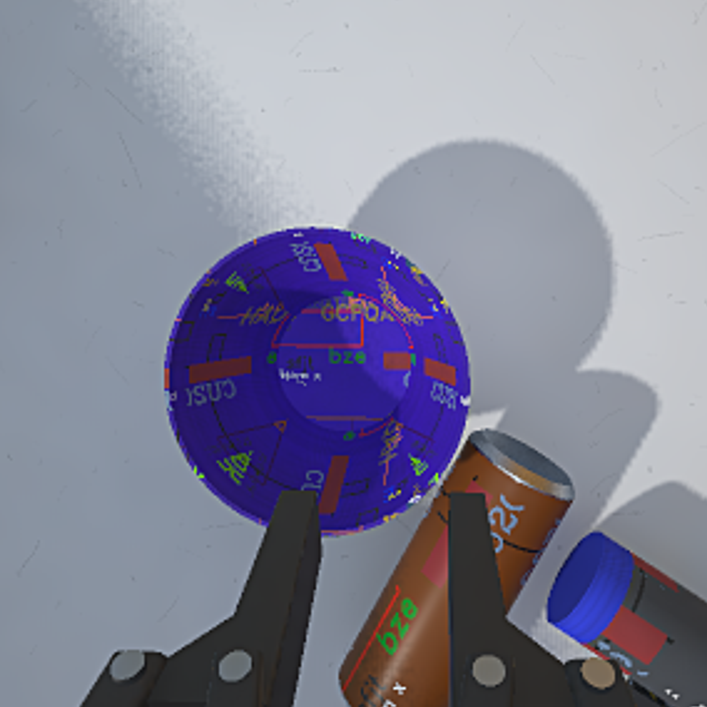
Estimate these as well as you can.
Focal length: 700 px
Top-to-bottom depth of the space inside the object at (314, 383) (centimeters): 6 centimeters
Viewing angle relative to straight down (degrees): 13°
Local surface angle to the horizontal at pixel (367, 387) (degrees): 0°
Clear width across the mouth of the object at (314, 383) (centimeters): 12 centimeters
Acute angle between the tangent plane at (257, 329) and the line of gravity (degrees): 28°
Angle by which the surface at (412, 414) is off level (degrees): 62°
